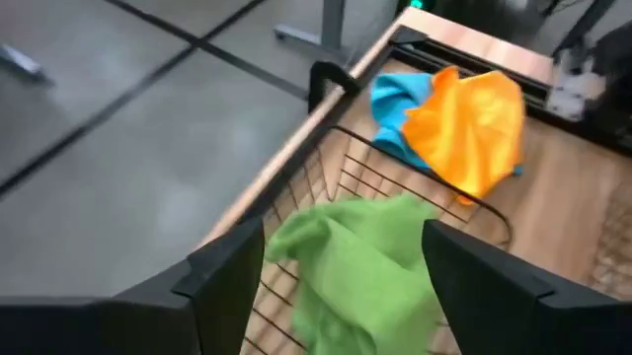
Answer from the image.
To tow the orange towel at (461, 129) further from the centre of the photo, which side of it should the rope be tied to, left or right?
right
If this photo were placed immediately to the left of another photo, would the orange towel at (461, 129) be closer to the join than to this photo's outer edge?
yes
